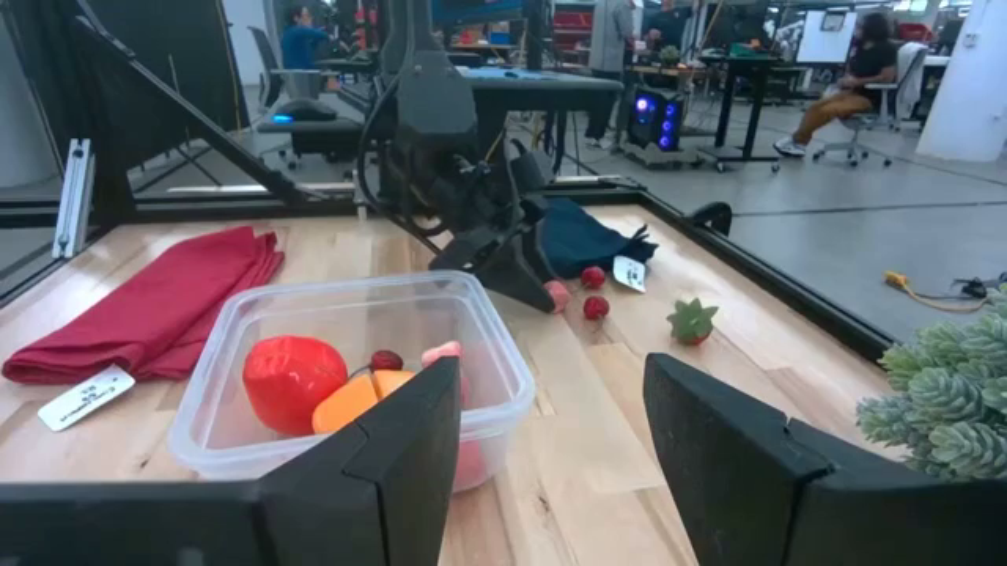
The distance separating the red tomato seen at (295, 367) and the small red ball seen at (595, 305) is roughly 26 cm.
